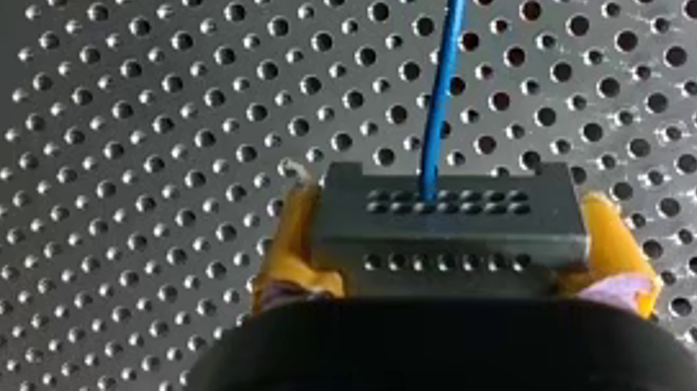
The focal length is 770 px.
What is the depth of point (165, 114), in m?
0.35
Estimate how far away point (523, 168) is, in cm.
32.8
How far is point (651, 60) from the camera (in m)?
0.31
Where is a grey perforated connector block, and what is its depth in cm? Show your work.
Position in the image: (484, 243)
Edge pixels: (312, 228), (582, 228)
Span in the image = 582 - 312 = 270 px
Physical span: about 4.1 cm
Depth = focal length * physical span / span in the image = 770 * 4.1 / 270 = 11.7 cm
